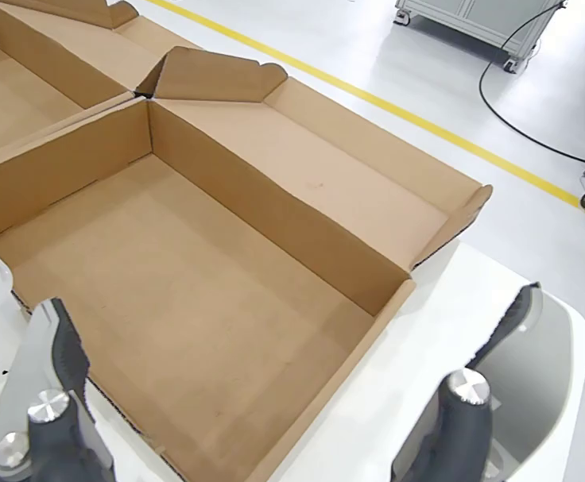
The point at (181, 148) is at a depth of 0.4m.
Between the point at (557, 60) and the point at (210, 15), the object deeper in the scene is the point at (557, 60).
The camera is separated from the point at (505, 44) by 2.5m.
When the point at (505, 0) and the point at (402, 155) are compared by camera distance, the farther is the point at (505, 0).
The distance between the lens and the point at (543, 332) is 0.1m.
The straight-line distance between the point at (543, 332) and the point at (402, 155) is 0.5m.
